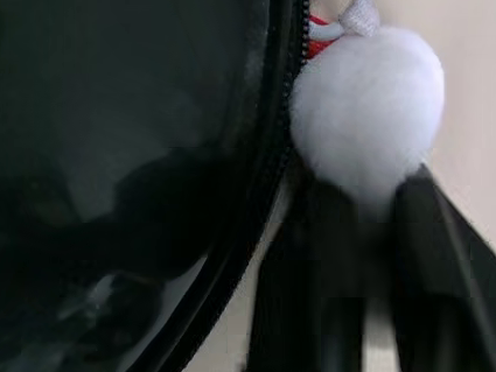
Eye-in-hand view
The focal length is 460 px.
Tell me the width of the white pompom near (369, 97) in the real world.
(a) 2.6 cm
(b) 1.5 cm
a
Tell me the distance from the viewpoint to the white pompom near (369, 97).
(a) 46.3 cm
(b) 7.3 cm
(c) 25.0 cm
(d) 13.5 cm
b
